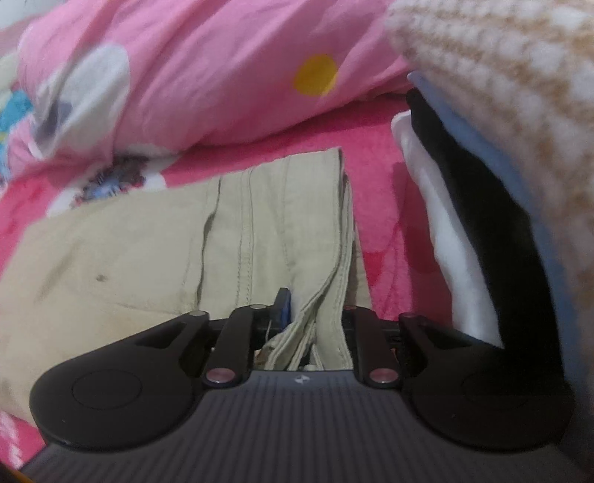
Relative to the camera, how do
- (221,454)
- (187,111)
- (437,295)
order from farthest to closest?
(187,111), (437,295), (221,454)

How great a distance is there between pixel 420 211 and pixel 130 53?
338 mm

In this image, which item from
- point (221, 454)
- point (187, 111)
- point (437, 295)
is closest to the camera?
point (221, 454)

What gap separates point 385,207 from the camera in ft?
0.800

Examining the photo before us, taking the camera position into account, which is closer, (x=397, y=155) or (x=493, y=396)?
(x=493, y=396)

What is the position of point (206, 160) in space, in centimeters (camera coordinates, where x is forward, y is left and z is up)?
(30.5, 11.1, 8.3)

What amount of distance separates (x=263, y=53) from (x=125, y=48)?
15.7 cm

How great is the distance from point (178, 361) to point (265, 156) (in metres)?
0.266

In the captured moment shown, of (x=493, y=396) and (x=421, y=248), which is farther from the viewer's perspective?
(x=421, y=248)

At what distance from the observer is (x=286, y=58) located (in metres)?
0.255

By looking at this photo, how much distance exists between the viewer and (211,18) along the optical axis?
213 millimetres

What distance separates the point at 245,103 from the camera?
0.282m

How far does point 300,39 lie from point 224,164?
0.532 ft

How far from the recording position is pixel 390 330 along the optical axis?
0.266 feet

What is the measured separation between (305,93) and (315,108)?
0.090 feet

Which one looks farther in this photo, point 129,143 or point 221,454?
point 129,143

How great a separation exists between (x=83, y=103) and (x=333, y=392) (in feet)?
1.209

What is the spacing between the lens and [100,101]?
23.0 cm

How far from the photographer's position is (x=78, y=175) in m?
0.334

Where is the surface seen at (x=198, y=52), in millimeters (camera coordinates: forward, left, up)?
(228, 105, 183)

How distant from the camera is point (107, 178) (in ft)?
1.030

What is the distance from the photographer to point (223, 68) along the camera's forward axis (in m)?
0.242

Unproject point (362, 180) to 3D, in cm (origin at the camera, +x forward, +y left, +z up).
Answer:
(26.7, -6.0, 5.0)
